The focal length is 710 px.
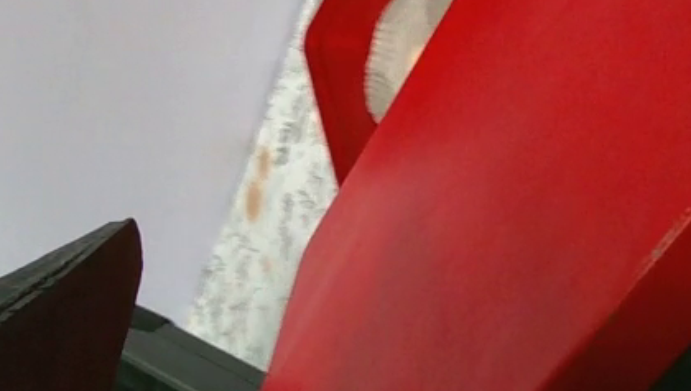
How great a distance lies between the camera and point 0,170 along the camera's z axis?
571 millimetres

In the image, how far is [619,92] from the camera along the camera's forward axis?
9.2cm

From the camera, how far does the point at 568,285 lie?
83mm

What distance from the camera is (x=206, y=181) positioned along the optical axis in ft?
2.176

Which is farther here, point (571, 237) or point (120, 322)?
point (120, 322)

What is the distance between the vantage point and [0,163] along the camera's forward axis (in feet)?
1.861

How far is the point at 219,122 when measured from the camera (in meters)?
0.620

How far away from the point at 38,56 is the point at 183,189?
0.620ft

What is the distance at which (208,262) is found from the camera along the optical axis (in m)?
0.740

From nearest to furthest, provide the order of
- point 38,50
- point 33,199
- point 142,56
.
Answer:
1. point 38,50
2. point 142,56
3. point 33,199

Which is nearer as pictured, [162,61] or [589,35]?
[589,35]

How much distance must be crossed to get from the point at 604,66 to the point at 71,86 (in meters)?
0.512

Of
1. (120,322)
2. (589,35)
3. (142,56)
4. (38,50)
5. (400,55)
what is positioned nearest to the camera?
(589,35)

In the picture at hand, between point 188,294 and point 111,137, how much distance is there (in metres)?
0.236

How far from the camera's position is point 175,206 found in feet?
2.201

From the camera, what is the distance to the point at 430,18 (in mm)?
379

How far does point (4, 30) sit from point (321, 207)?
258 millimetres

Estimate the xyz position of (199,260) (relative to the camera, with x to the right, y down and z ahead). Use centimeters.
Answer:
(-14.9, 6.6, 73.4)

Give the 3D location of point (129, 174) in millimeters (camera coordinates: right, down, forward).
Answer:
(-190, -19, 623)

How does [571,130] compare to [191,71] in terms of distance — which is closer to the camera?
[571,130]

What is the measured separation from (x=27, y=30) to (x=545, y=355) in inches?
19.96

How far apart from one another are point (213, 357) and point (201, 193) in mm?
308

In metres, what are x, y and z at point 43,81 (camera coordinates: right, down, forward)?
(-0.229, -0.087, 0.531)
